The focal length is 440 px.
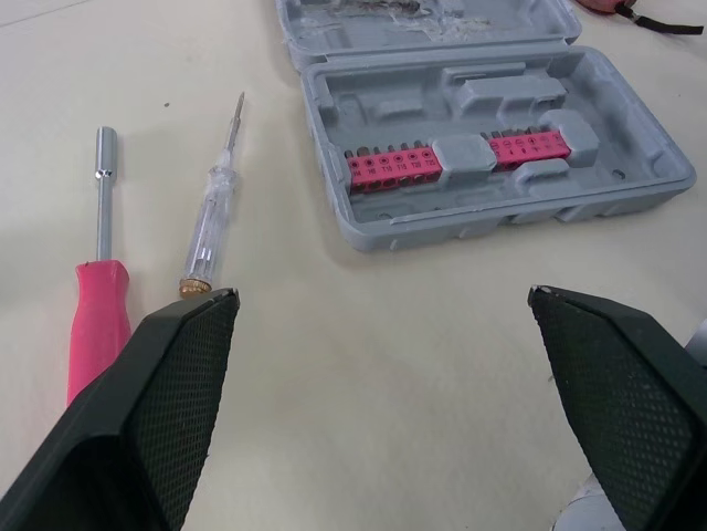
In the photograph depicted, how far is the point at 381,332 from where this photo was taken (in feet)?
0.63

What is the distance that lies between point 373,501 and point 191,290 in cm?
11.3

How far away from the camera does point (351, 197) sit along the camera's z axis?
219mm

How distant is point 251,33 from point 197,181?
0.13m

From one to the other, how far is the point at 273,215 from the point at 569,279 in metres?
0.15

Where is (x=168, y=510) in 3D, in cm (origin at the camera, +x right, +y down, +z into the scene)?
(-2.8, 3.7, 6.6)

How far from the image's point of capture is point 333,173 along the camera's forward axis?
20.9cm

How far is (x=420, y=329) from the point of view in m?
0.20

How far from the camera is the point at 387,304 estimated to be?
200mm

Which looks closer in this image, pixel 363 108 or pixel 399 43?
pixel 363 108

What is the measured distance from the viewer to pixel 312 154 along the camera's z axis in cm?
24.0

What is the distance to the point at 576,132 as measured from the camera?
24.4 centimetres

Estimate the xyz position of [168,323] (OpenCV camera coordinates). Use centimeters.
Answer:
(-3.1, 0.9, 7.3)

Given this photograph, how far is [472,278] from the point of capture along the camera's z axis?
0.21m

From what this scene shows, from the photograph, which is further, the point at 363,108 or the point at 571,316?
the point at 363,108

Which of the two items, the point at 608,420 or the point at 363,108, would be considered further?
the point at 363,108

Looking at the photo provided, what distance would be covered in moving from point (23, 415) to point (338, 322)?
4.89 inches
